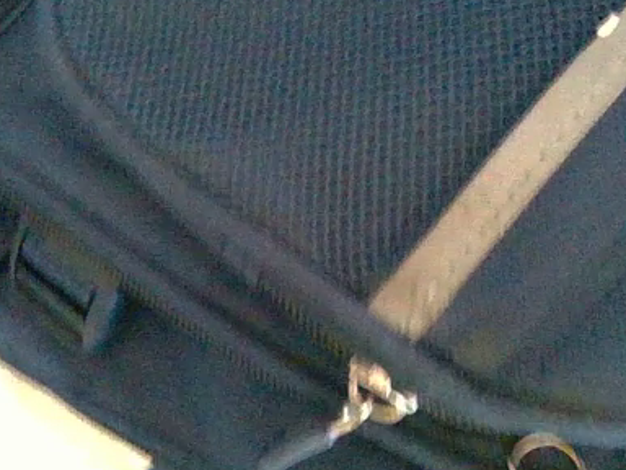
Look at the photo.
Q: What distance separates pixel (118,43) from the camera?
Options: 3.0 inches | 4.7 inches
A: 4.7 inches
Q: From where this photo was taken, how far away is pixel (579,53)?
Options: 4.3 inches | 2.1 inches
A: 4.3 inches
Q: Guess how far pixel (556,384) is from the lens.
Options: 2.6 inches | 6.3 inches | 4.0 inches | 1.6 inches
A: 4.0 inches
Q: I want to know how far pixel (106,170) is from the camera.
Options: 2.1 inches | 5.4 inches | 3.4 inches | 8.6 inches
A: 5.4 inches
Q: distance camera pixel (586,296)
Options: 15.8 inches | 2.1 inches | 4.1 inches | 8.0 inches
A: 4.1 inches
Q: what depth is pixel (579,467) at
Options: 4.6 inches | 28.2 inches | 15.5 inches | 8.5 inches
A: 4.6 inches
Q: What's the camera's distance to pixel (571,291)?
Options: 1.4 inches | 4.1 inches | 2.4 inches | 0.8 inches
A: 4.1 inches
